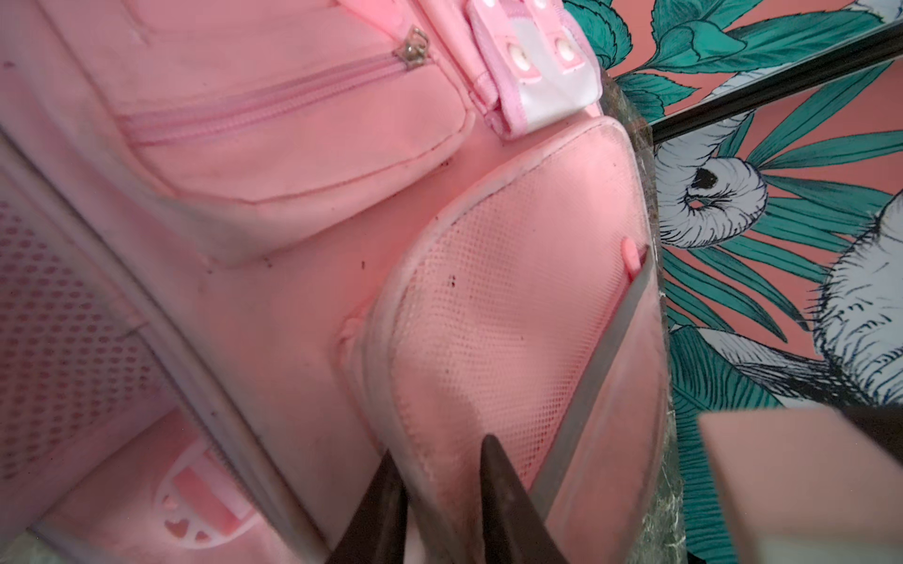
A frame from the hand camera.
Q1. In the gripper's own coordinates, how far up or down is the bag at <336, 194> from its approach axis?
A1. 6.5 centimetres up

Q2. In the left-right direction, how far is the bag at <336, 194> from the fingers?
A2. 3.0 centimetres left

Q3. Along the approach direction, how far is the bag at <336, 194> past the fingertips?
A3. 3.1 centimetres

